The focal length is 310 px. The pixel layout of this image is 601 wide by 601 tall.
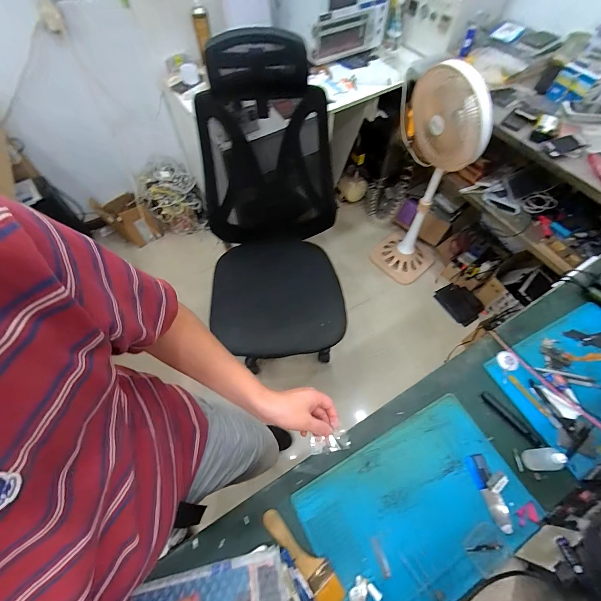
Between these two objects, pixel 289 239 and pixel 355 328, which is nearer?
pixel 289 239

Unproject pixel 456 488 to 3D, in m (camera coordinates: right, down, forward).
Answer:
(0.279, 0.337, 0.552)

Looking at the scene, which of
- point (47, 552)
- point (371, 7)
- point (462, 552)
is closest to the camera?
point (47, 552)

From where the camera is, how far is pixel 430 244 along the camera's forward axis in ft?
5.621

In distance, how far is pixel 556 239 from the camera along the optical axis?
1127 mm

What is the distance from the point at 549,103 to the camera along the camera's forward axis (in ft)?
3.731

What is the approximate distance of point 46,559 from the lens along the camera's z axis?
0.716 feet

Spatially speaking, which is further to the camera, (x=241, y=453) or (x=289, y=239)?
(x=289, y=239)

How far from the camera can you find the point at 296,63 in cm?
86.2

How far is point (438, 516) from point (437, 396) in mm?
206

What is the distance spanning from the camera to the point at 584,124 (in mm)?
1006

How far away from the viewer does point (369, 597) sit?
0.479 m

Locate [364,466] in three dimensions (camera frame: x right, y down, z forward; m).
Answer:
(0.119, 0.307, 0.569)

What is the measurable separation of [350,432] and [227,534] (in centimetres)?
27.2

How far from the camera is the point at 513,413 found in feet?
2.012

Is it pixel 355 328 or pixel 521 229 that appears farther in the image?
pixel 355 328

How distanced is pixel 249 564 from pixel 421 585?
0.303 m

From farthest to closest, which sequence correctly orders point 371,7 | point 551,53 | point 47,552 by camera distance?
point 371,7 > point 551,53 > point 47,552

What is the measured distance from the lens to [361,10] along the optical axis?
1.290 metres

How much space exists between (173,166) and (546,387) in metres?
1.756

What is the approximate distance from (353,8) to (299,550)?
177.8cm

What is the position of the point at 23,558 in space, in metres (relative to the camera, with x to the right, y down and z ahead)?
(-0.185, 0.171, 0.205)

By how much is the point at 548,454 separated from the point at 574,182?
0.894 metres
